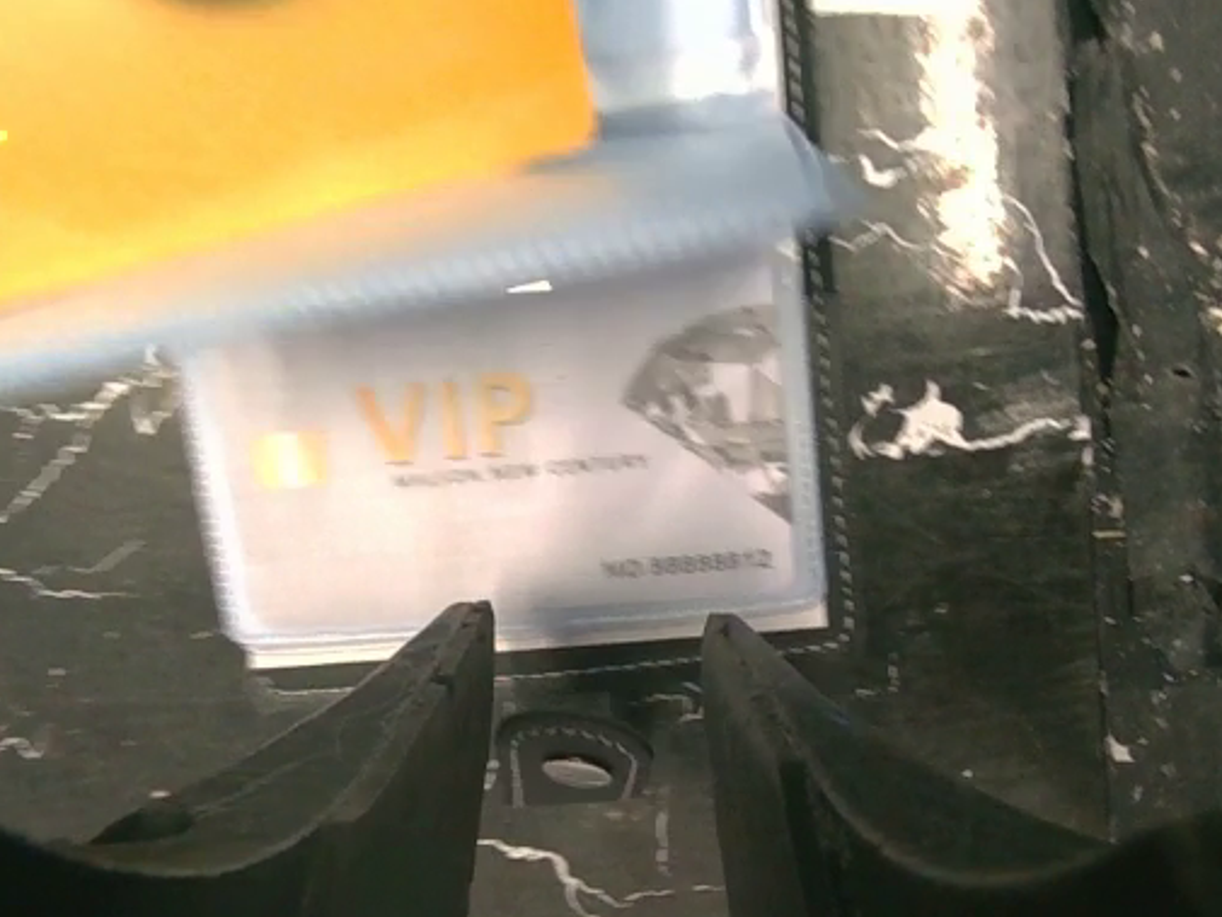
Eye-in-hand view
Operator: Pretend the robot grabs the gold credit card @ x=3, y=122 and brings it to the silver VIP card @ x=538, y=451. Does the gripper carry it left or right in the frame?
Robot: right
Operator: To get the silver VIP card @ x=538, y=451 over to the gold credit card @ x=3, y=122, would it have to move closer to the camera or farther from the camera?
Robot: closer
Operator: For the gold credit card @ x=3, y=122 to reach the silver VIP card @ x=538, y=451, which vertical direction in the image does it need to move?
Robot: down
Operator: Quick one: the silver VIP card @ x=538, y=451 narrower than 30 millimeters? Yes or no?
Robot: no
